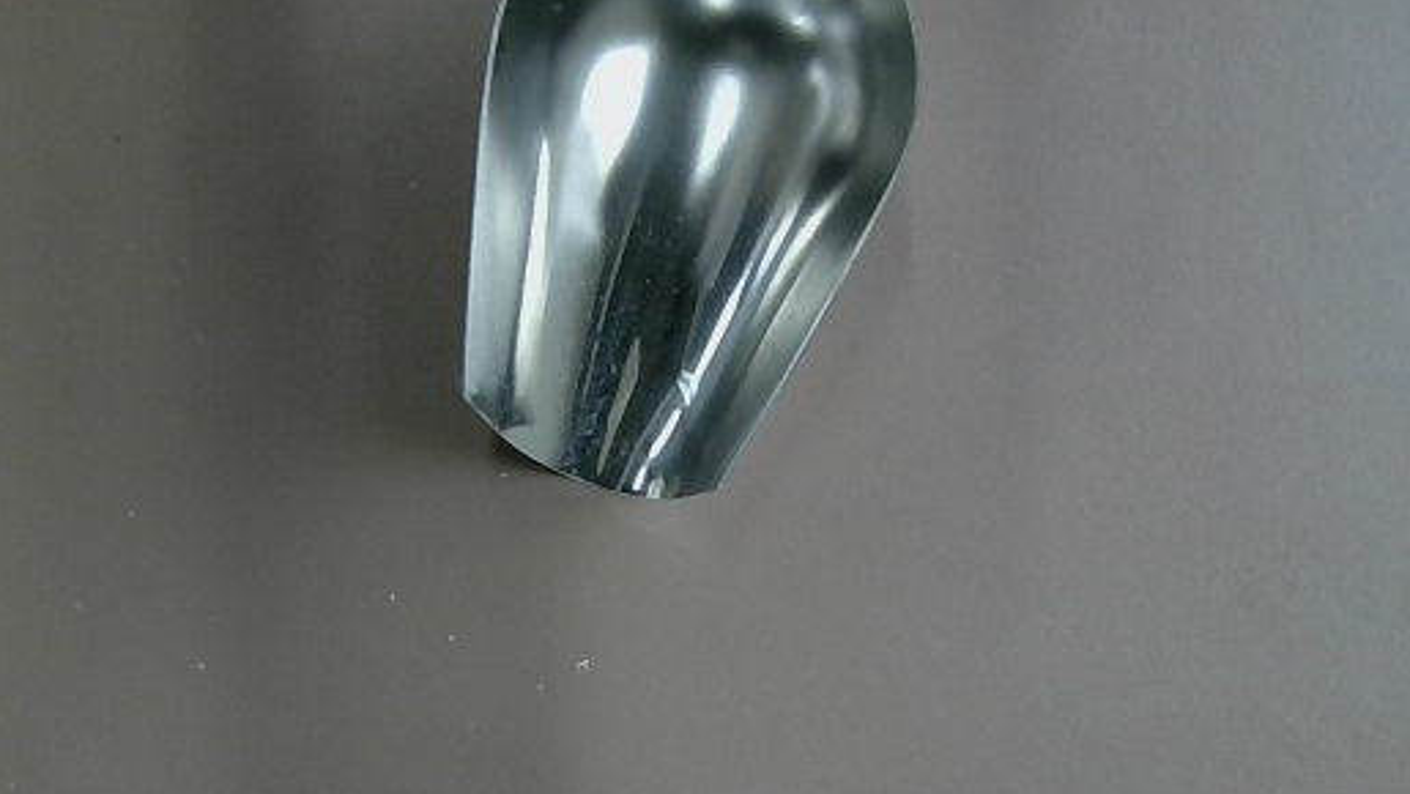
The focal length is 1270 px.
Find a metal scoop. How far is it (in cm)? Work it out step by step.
Pixel: (699, 94)
Edge pixels: (480, 139), (877, 206)
Apparent size = √((877 − 480)² + (206 − 139)²) = 403 px
Physical size ≈ 9.3 cm
Distance from the camera = focal length × physical size ÷ apparent size = 1270 × 9.3 ÷ 403 = 29.3 cm
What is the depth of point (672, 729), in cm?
33.1
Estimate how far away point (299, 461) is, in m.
0.331
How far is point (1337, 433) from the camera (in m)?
0.322
